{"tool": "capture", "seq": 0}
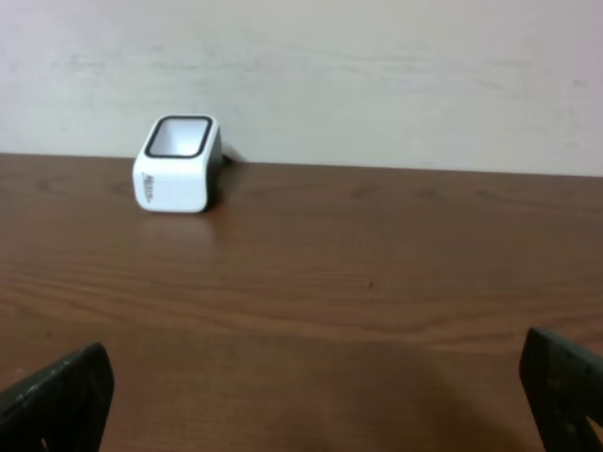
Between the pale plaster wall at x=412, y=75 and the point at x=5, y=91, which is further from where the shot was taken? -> The point at x=5, y=91 sits farther back.
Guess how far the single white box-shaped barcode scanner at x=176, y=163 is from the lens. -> It's 46.2 cm away.
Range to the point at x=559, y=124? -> Depth: 52.2 cm.
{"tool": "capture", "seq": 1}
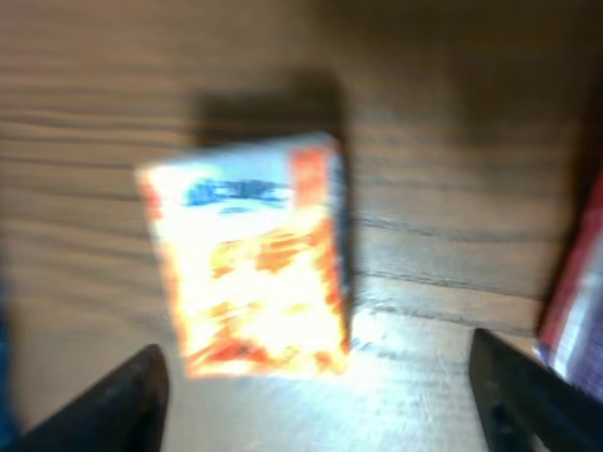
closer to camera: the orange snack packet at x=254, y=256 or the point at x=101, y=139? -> the orange snack packet at x=254, y=256
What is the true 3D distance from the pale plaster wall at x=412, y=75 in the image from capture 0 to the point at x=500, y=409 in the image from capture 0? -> About 40.3 cm apart.
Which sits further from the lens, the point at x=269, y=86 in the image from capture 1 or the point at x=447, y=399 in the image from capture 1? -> The point at x=447, y=399 in the image from capture 1 lies farther out.
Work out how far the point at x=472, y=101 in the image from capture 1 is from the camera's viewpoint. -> Roughly 11.6 cm from the viewpoint.
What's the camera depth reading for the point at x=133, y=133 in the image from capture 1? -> It's roughly 13.8 cm from the lens.
